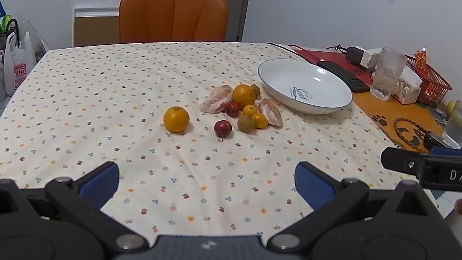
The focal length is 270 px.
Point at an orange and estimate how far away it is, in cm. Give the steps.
Position in the image: (176, 117)
Edge pixels: (163, 119), (189, 119)
Apparent size = 189 − 163 = 26 px
Real size ≈ 3.9 cm
Distance from the camera = focal length × real size ÷ apparent size = 270 × 3.9 ÷ 26 = 40.5 cm
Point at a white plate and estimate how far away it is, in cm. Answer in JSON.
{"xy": [299, 85], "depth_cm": 57.6}
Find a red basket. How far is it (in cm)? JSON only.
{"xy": [435, 86], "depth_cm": 58.9}
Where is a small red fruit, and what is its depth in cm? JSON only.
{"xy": [222, 129], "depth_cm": 39.7}
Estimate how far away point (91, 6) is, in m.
1.812
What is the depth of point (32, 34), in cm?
156.0
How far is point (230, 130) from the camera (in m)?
0.403
